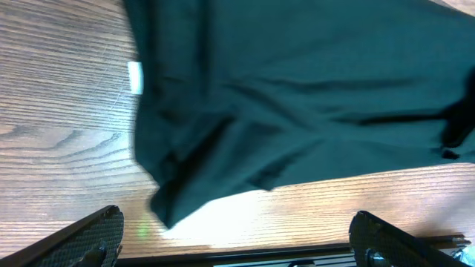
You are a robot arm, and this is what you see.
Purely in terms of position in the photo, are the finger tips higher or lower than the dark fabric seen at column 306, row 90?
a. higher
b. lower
b.
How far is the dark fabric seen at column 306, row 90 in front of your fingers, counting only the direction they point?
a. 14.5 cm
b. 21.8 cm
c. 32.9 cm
a.
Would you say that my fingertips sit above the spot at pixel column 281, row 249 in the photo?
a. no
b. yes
b.
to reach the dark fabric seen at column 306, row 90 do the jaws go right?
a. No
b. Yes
b.
